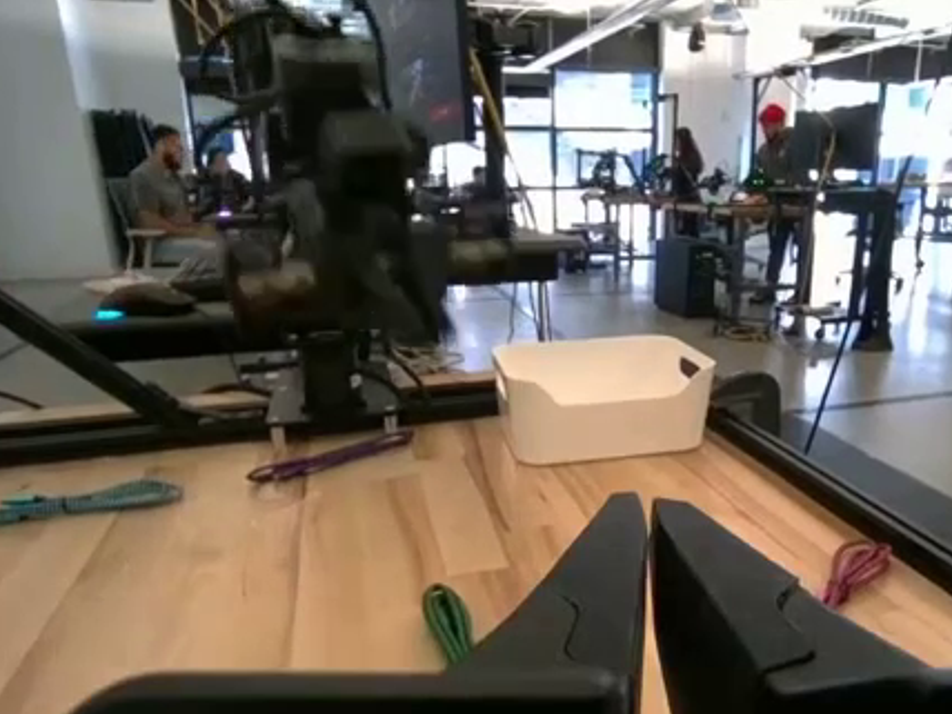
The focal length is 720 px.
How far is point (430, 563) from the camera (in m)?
0.488
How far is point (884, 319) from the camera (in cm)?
426.3
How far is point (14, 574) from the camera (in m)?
0.471
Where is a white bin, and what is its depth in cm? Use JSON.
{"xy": [626, 377], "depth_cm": 77.1}
